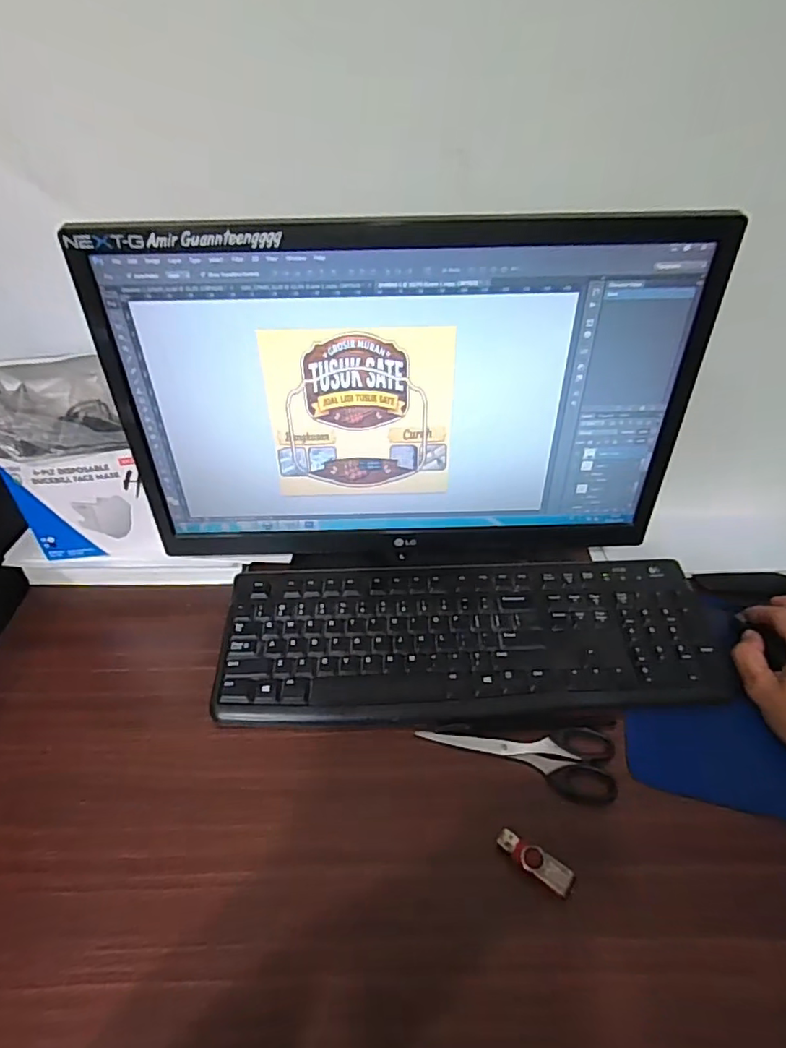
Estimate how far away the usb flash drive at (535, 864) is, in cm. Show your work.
Opposite edges: (498, 835), (572, 888)
Real span across the view ≈ 6.2 cm
Span in pixels = √((572 - 498)² + (888 - 835)²) = 91 px
Focal length ≈ 560 px
Distance from the camera = focal length · real span / span in pixels = 560 · 6.2 / 91 = 38.2 cm
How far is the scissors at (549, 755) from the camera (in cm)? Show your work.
Opposite edges: (419, 732), (599, 806)
Real span across the view ≈ 15.4 cm
Span in pixels = √((599 - 419)² + (806 - 732)²) = 195 px
Distance from the camera = focal length · real span / span in pixels = 560 · 15.4 / 195 = 44.2 cm
